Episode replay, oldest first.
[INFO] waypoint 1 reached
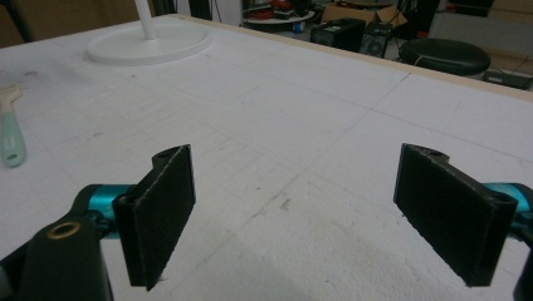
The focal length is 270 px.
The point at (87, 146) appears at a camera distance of 9.9 in.
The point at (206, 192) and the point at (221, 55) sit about 11.8 in from each other.
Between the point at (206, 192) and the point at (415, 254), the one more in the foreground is the point at (415, 254).
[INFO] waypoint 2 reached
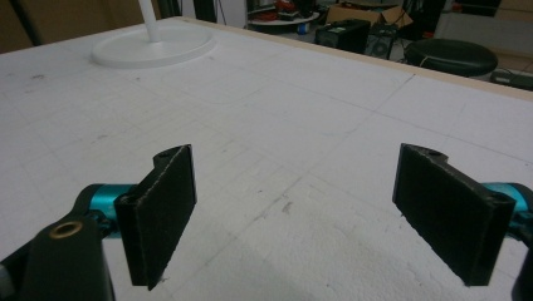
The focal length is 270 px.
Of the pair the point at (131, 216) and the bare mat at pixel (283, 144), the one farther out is the bare mat at pixel (283, 144).
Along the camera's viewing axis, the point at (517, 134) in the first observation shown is 9.9 in out.
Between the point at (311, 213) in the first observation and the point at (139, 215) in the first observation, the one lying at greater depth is the point at (311, 213) in the first observation.
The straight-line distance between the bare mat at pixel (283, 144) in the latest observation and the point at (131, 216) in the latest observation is 7.5 in.
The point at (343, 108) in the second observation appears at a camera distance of 11.7 in.
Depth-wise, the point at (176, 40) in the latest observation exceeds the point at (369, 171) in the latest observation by 10.9 in.
